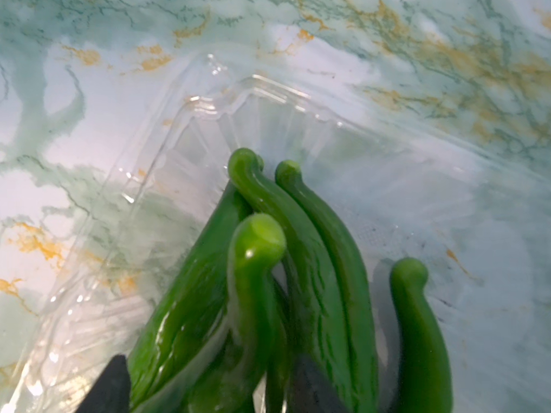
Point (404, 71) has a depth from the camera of 0.165 m.
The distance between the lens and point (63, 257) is 0.147 m.
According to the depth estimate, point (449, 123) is 0.164 m from the camera.
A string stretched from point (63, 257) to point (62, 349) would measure 0.036 m.
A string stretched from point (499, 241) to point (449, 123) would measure 0.046 m.
